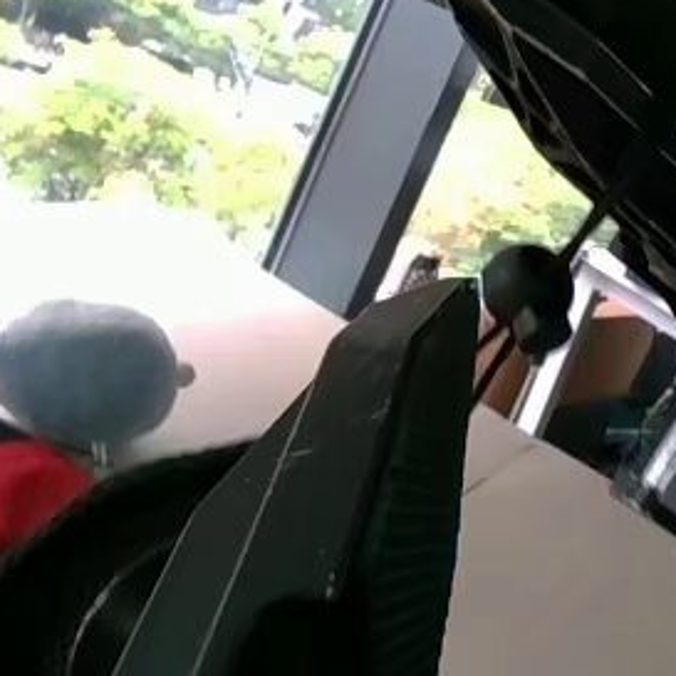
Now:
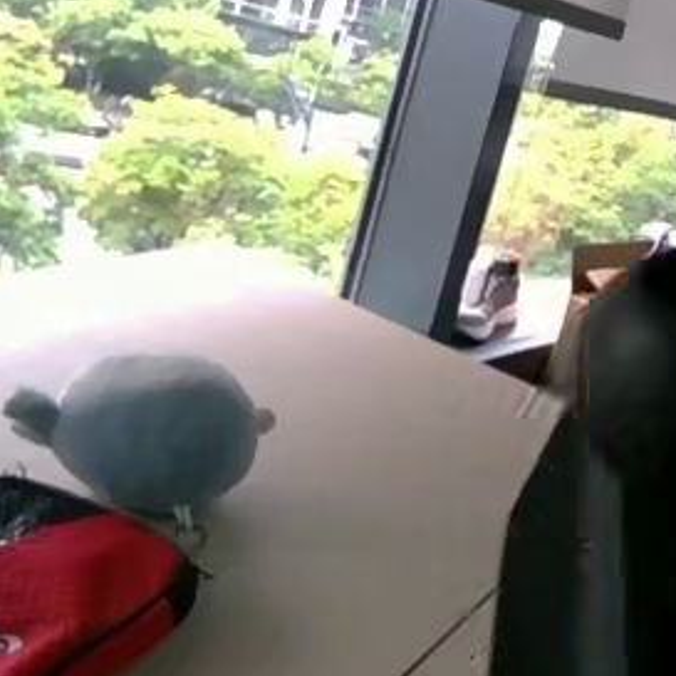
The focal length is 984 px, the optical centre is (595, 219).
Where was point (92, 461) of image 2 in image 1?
[22, 392]
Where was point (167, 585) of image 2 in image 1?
[78, 510]
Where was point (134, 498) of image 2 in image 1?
[57, 431]
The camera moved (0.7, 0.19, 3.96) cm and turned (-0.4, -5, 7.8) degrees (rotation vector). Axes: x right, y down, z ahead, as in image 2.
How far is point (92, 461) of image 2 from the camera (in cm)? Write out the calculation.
Same point in image 1: (22, 392)
Lens distortion: too large to triangulate
Depth by eye ≈ 38.4 cm
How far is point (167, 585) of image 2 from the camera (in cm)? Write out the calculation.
Same point in image 1: (78, 510)
Lens distortion: too large to triangulate
Depth by eye ≈ 33.5 cm
